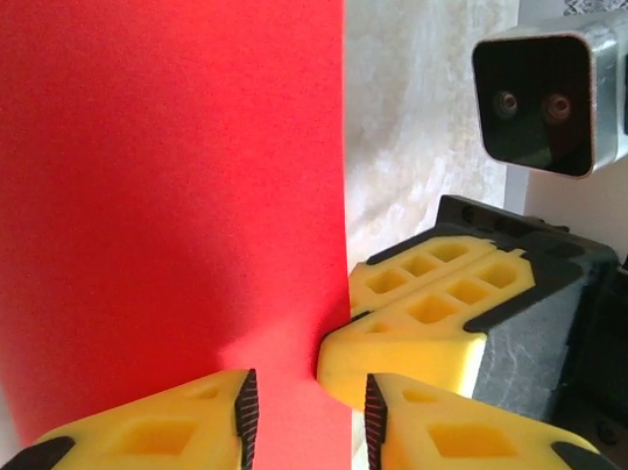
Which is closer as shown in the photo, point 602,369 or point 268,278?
point 268,278

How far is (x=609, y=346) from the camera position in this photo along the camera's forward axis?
132mm

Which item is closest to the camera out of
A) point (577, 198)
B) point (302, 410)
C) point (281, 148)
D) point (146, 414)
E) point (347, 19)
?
point (146, 414)

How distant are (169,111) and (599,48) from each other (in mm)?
105

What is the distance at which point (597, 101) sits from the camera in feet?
0.378

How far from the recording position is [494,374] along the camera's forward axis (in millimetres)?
112

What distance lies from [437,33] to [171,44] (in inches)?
10.59

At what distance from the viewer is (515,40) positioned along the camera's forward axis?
12.8 cm

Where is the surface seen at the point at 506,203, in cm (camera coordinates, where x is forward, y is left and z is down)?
(65.0, -27.2, -4.6)

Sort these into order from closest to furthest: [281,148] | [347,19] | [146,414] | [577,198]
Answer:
[146,414], [281,148], [577,198], [347,19]

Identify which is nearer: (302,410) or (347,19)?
(302,410)

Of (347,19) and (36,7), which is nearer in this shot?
(36,7)

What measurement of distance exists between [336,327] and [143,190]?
59 mm

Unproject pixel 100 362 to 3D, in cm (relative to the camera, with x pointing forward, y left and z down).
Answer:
(9.8, 4.6, 2.7)

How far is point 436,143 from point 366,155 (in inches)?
4.40

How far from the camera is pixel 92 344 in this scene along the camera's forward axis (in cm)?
9.6

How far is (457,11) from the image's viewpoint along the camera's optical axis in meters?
0.331

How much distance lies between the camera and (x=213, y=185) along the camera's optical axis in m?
0.088

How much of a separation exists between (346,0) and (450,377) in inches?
6.76

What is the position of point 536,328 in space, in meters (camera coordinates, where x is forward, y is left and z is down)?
(0.117, -0.057, 0.024)

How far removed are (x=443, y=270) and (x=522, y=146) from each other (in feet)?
0.149

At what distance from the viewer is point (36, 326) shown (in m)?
0.092

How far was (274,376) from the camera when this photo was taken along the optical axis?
0.360ft
